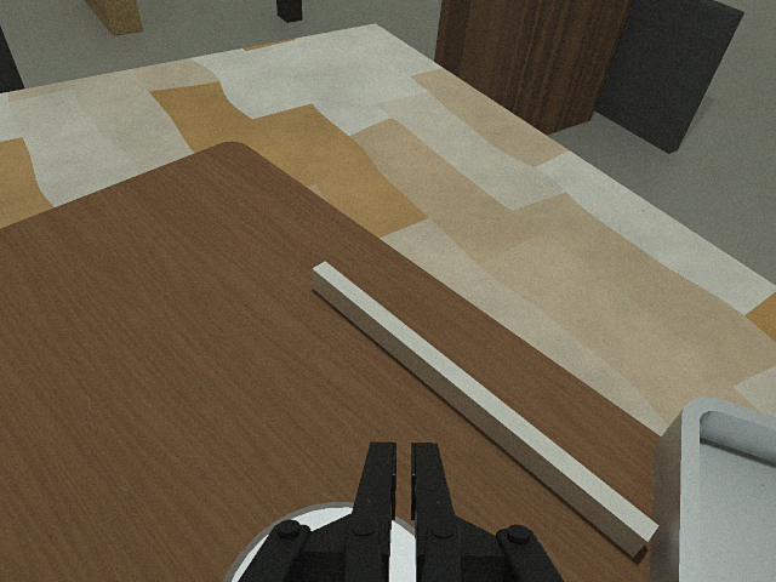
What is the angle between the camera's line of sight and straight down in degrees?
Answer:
45
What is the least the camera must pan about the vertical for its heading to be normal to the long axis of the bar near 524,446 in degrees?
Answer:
45
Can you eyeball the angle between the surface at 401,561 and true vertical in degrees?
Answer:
90
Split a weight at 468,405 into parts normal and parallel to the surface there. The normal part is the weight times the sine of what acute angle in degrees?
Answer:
1
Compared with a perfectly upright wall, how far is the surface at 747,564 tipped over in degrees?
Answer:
90
